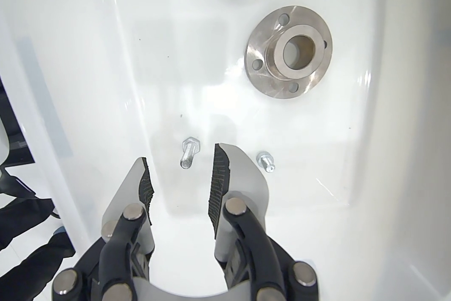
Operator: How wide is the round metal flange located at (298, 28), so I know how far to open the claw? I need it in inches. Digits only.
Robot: 2
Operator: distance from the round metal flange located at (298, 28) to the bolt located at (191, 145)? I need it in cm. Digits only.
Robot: 11
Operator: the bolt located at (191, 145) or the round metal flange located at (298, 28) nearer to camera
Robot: round metal flange
